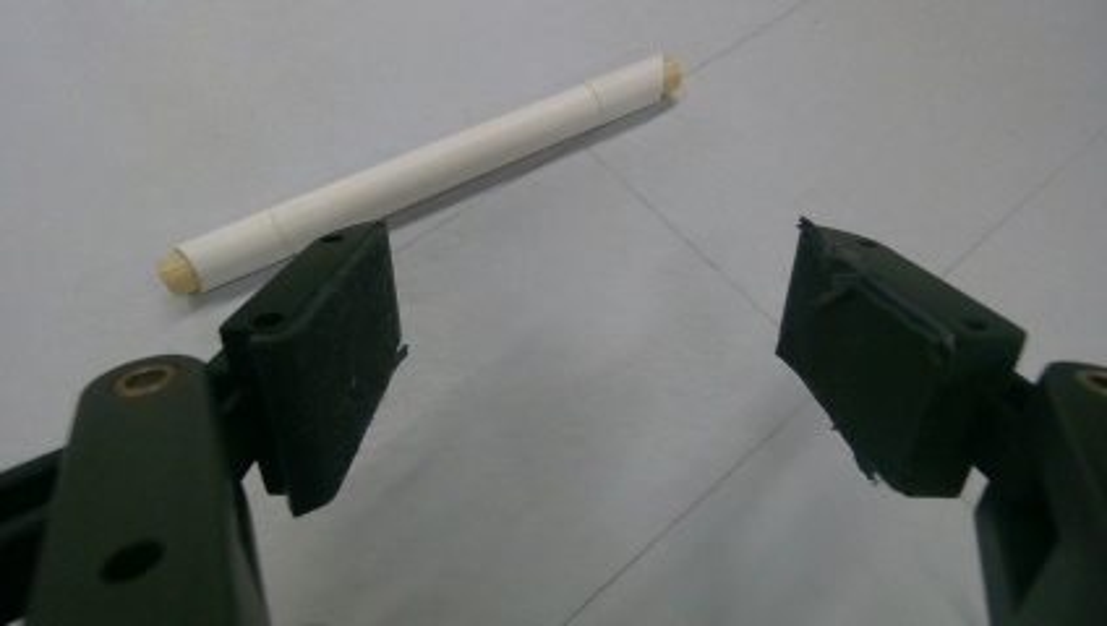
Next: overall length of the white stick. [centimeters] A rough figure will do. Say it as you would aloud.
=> fifteen centimetres
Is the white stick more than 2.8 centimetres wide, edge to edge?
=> no
